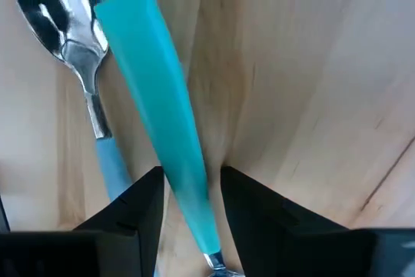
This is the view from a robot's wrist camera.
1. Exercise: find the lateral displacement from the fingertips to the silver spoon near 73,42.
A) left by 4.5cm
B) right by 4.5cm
A
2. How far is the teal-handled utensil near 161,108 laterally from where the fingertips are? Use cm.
left by 1.5cm
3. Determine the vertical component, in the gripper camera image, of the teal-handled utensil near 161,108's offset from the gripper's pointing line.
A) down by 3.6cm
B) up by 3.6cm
B
